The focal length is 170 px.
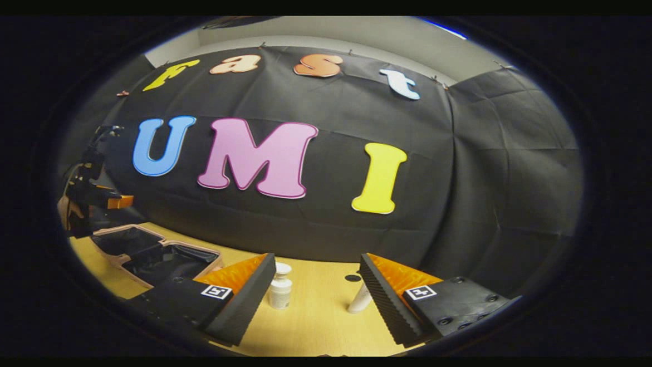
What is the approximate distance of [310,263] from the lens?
0.540 metres

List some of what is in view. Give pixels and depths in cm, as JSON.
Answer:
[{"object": "desk", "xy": [317, 314], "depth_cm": 27.0}, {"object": "bottles", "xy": [280, 291], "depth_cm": 26.2}]

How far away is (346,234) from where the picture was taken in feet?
1.811

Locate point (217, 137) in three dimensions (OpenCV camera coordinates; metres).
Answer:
(-0.353, -0.185, 0.453)

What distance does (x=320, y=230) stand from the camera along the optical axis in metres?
0.539

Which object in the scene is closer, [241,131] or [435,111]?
[241,131]

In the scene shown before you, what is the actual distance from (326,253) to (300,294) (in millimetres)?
217

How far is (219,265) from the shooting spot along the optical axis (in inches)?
14.00

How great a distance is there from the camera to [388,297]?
65 millimetres

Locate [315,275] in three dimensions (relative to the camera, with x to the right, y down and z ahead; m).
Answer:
(-0.029, 0.338, 0.470)

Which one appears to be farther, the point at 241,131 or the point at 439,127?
the point at 439,127

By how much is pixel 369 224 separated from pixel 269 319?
465mm

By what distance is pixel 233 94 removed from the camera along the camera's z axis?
452 millimetres

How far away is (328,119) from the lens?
20.18 inches

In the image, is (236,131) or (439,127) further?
(439,127)

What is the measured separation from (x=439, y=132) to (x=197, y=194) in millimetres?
1019

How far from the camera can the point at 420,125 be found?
563 mm

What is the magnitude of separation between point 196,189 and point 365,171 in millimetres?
591
